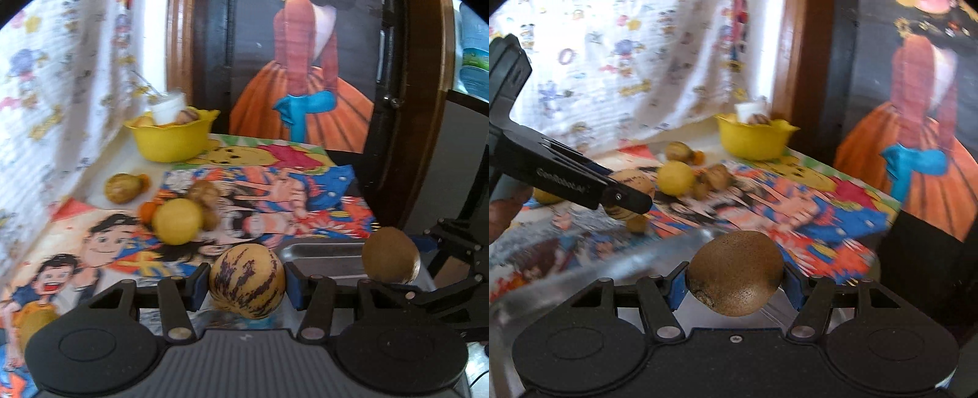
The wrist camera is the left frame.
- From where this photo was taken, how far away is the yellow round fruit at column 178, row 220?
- 254 mm
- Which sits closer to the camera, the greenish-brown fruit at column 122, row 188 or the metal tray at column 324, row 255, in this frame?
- The metal tray
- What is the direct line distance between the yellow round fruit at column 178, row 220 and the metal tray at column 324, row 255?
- 181 mm
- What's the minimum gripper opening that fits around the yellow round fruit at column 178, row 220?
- 61 mm
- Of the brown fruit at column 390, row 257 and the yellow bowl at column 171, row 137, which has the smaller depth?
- The brown fruit
